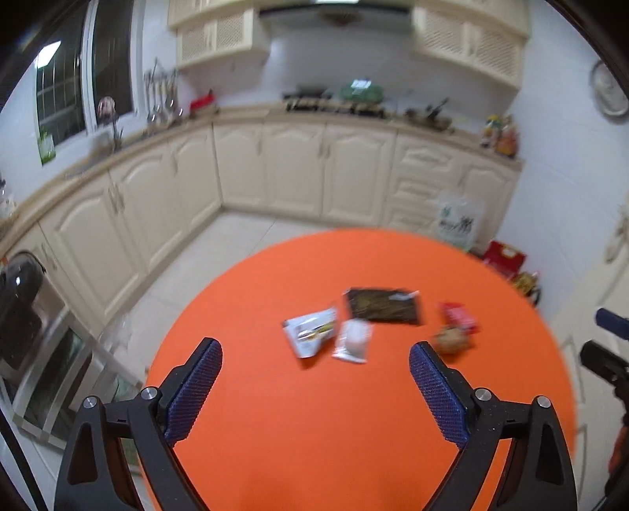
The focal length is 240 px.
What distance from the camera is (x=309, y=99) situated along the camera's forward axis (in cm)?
142.0

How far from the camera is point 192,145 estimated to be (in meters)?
1.442

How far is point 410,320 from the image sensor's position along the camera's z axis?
27.3cm

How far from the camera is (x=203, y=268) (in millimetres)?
1407

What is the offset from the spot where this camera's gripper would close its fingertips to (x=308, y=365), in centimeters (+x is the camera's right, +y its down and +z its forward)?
(-0.7, 4.9, 9.9)

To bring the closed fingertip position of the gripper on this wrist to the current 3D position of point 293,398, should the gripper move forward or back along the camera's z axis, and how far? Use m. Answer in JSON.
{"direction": "forward", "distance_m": 0.073}

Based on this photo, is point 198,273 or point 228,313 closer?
point 228,313

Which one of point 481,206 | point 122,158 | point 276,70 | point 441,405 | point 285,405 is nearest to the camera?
point 441,405

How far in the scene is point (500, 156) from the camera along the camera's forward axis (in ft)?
3.550

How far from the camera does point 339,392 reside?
0.685ft

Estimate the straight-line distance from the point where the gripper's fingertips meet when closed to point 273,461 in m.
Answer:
0.119

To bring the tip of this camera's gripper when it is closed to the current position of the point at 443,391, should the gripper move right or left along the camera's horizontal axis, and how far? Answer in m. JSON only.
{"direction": "right", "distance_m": 0.048}

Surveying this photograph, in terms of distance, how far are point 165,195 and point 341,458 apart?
167.9 cm

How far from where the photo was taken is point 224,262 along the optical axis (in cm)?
145.4

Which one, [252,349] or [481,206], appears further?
[481,206]

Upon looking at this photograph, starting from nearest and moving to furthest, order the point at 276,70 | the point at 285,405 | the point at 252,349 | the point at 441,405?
the point at 441,405
the point at 285,405
the point at 252,349
the point at 276,70

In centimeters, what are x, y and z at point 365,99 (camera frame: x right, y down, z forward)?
(30.7, -112.0, 128.4)

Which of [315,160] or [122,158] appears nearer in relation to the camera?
[122,158]

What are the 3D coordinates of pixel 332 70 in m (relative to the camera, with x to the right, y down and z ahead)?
(0.128, -1.633, 1.502)

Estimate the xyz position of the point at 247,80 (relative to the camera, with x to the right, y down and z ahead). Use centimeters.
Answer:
(-61.2, -175.5, 168.7)

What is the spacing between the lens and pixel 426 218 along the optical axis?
1519mm

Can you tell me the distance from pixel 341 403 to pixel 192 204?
1811 millimetres

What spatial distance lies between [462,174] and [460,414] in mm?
1591

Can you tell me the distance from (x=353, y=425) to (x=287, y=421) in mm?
55

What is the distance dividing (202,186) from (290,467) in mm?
1926

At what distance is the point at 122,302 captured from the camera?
113.2 cm

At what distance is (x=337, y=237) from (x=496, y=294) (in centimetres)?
26.5
